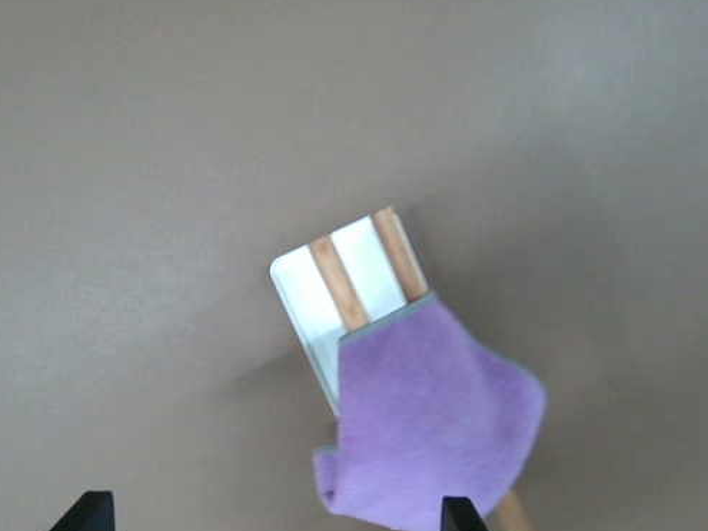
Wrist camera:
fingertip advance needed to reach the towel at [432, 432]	0.146 m
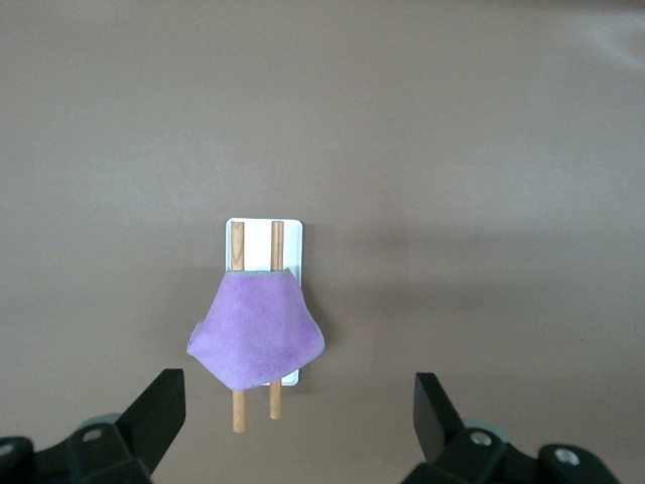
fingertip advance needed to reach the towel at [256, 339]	0.266 m
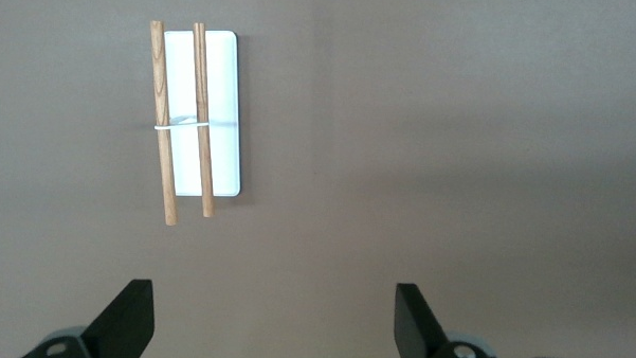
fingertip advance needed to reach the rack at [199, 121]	0.342 m
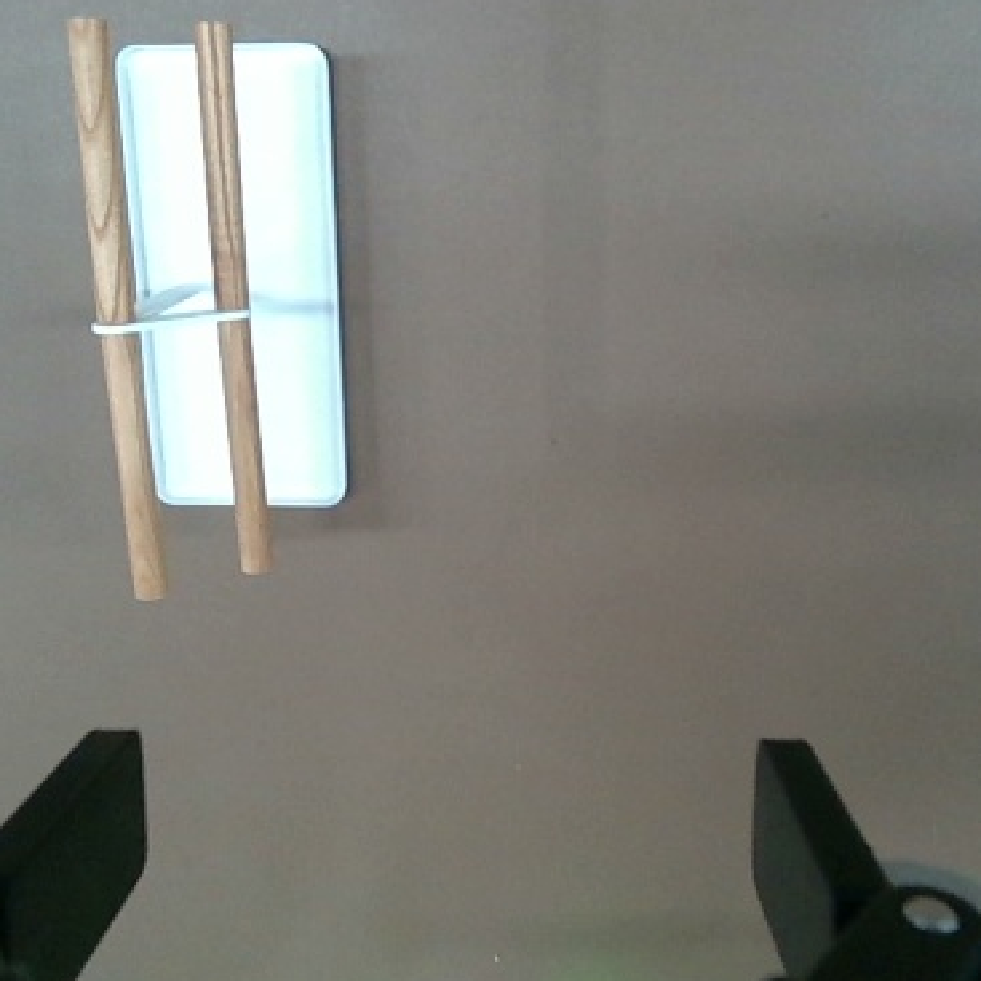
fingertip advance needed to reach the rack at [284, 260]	0.380 m
